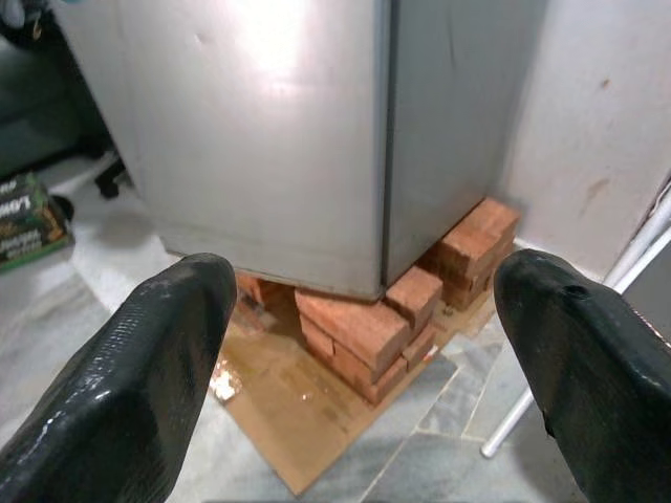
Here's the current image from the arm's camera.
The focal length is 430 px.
**Question:** Measured from the camera, is pixel (655, 122) farther than pixel (53, 319)?
A) No
B) Yes
**Answer:** A

**Question:** By how much does the camera's distance to pixel (59, 324) exceed its distance to pixel (472, 484)?
A) 173 millimetres
B) 98 millimetres
C) 55 millimetres
D) 307 millimetres
**Answer:** D

**Question:** which one closer to camera, pixel (393, 363) or pixel (231, 104)?
A) pixel (231, 104)
B) pixel (393, 363)
**Answer:** A

**Question:** Is pixel (352, 329) less than 350 millimetres from the camera?
A) No
B) Yes
**Answer:** A

